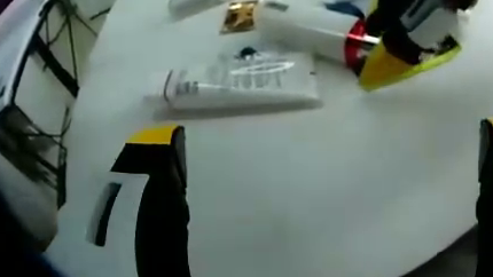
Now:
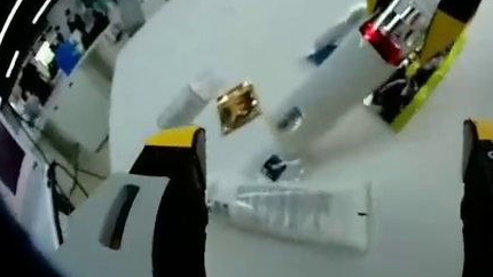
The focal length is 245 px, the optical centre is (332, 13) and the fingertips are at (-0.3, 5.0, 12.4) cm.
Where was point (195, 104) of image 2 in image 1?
[209, 0]
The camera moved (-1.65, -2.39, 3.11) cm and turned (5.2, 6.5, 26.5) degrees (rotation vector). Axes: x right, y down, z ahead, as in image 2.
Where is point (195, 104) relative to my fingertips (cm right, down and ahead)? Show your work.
Same point in image 1: (209, 0)
Lens distortion: too large to triangulate
Depth by eye: about 28.9 cm
Right of the camera: about -19.4 cm
Down from the camera: about 12.9 cm
From the fingertips = (right, down, depth) - fingertips = (-19.4, 12.9, 28.9) - (-0.3, 5.0, 12.4) = (-19.1, 7.9, 16.5) cm
Between the fingers? no
